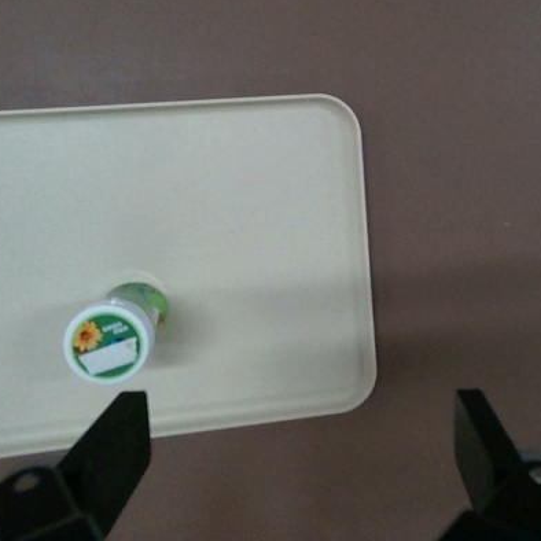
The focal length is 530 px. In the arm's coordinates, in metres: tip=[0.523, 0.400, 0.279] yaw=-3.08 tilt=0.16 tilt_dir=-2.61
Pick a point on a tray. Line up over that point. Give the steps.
Tray: at (225, 203)
Spot straight below the gripper: (278, 257)
Error right in the picture ≈ -0.041 m
Error up in the picture ≈ 0.046 m
Picture right, in the arm's axes = (cos(yaw), sin(yaw)) = (cos(-3.08), sin(-3.08)) = (-0.998, -0.062)
Picture up, in the arm's axes = (-sin(yaw), cos(yaw)) = (0.062, -0.998)
Move = error right * picture right + error up * picture up = -0.041 * (-0.998, -0.062) + 0.046 * (0.062, -0.998) = (0.044, -0.043) m
Target = tip + move = (0.523, 0.400) + (0.044, -0.043) = (0.567, 0.357) m
Distance to move = sqrt(0.044^2 + (-0.043)^2) = 0.062 m
Already lined up (within 0.02 m)? 0.062 >= 0.02, so no
